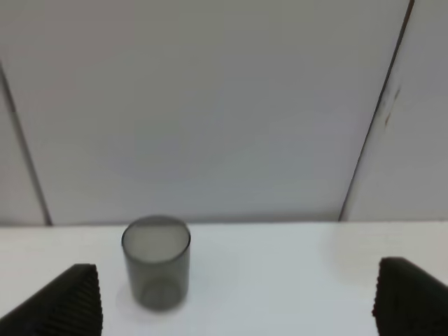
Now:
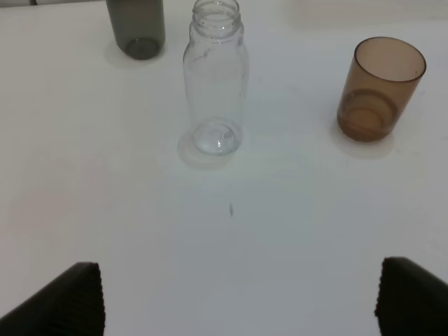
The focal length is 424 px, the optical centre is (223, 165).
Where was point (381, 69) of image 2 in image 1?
out of view
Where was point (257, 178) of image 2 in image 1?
out of view
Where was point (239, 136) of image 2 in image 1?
out of view
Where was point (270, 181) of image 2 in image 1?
out of view
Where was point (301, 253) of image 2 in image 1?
out of view
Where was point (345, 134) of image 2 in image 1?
out of view
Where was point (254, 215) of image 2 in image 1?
out of view
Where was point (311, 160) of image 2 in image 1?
out of view
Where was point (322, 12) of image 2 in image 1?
[356, 271]
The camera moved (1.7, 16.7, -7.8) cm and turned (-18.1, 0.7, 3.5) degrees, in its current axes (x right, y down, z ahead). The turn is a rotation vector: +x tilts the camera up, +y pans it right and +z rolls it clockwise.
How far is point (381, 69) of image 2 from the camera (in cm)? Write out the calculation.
In image 1: out of view, so can't triangulate
Depth ≈ 43.6 cm
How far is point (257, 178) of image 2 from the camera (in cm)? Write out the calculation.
In image 1: out of view, so can't triangulate
Depth ≈ 41.6 cm
